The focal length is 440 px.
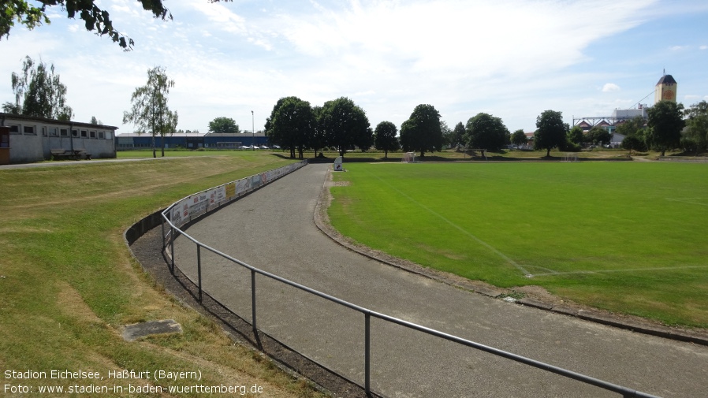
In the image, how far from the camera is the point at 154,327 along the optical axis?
23.8 ft

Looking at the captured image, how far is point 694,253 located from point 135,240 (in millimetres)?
18733

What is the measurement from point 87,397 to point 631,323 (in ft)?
28.5

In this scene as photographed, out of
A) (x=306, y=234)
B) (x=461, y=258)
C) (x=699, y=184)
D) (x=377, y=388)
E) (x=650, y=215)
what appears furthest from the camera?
(x=699, y=184)

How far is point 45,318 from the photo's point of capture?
7043mm

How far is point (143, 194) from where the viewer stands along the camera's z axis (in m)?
26.3

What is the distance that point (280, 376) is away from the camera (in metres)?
5.92

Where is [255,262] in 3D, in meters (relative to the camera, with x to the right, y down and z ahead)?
(-2.86, 1.86, 12.91)

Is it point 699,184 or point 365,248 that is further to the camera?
point 699,184

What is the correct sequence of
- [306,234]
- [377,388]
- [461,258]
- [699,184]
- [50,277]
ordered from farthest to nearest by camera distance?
[699,184] > [306,234] > [461,258] > [50,277] > [377,388]

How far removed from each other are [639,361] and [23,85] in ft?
259

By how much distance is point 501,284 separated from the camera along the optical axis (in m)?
10.7

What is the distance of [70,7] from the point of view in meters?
5.02

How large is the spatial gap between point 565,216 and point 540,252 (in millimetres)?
8200

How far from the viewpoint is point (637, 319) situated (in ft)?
27.6

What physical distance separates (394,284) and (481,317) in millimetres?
2628

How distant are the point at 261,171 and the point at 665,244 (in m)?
47.2

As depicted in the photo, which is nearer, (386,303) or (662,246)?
(386,303)

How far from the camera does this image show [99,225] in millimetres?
16219

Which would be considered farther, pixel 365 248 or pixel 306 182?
pixel 306 182

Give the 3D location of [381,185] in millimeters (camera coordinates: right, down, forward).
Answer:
(2521, -1207, 39969)

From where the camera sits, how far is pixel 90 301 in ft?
27.2

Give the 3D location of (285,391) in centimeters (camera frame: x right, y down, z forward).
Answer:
(-85, 238, 548)
